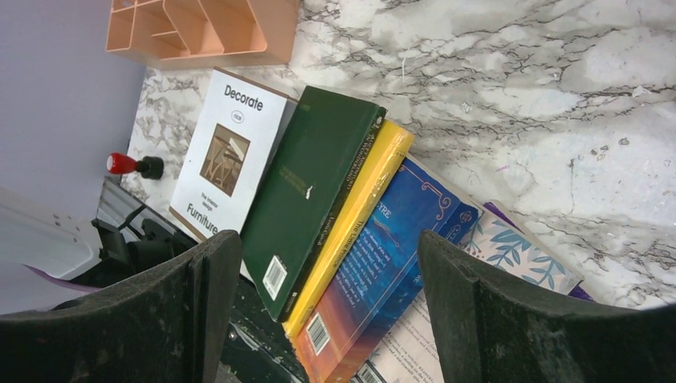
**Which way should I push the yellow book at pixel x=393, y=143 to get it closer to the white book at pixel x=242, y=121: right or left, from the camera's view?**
Left

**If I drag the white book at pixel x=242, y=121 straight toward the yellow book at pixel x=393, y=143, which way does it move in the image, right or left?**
Right

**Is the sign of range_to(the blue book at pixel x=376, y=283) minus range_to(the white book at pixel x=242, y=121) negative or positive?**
Negative

